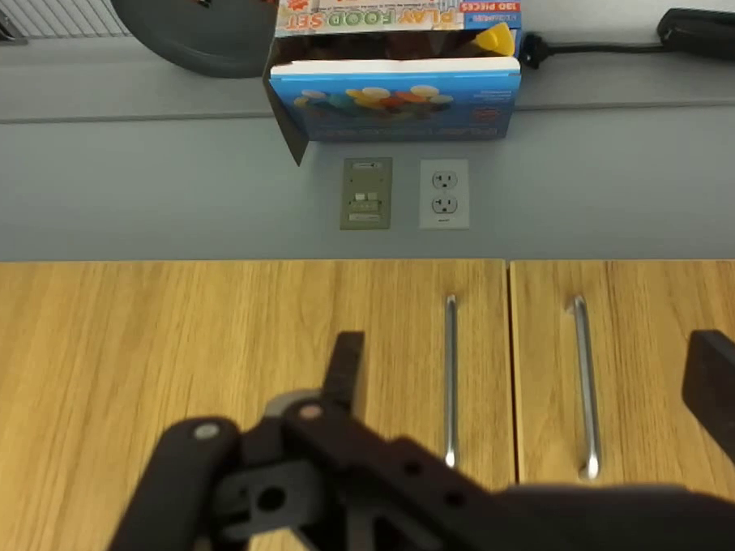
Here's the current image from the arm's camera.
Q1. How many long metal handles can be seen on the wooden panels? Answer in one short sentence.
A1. There are two long metal handles.

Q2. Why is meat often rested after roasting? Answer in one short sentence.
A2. Resting helps the meat keep its juices when it is cut.

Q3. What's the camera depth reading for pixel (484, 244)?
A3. Around 81 cm.

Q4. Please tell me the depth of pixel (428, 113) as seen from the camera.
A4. 77 cm or so.

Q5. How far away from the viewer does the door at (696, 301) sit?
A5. The depth is 37 cm.

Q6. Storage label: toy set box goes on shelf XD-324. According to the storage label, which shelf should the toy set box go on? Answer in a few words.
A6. Shelf XD-324

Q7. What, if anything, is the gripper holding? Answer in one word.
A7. Nothing

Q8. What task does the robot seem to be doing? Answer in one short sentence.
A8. It may be about to open a wooden cabinet, though the exact task isn't clear.

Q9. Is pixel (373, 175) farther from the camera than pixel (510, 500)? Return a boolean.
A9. true

